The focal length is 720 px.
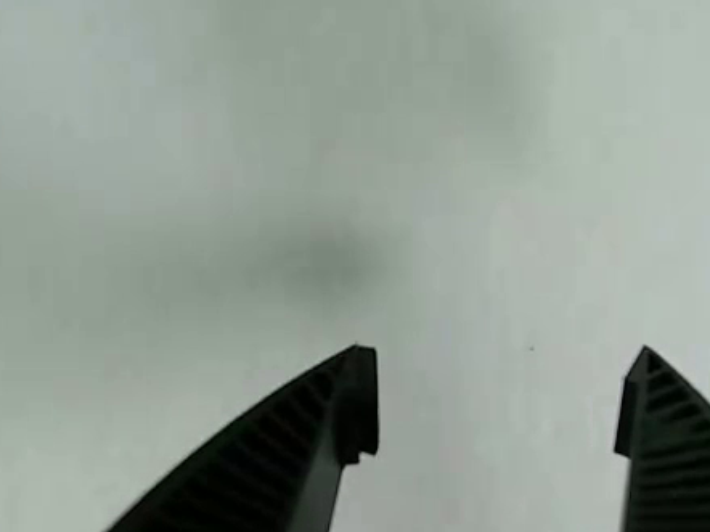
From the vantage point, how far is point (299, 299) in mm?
187

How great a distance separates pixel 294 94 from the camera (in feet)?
0.608

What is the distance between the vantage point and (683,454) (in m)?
0.096

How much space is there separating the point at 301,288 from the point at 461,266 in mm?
41

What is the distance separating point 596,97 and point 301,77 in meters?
0.073

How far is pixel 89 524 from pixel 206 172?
9.8 cm

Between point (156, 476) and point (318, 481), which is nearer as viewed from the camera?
point (318, 481)

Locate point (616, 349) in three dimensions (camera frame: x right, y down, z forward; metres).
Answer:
(0.065, 0.021, 0.175)

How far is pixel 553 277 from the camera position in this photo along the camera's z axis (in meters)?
0.177

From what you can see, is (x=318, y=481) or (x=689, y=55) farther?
(x=689, y=55)

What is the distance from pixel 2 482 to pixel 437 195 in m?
0.139

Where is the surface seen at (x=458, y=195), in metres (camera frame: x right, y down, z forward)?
(0.026, -0.018, 0.180)

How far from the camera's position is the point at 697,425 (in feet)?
0.335

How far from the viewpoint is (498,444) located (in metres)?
0.181

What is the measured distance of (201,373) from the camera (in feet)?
0.631

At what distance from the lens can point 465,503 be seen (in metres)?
0.183

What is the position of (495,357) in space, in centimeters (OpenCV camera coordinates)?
(3.5, 2.3, 18.0)

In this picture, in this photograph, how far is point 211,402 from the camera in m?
0.192

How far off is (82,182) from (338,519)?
4.31 inches

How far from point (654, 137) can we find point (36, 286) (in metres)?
0.162

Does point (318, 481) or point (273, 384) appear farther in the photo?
point (273, 384)
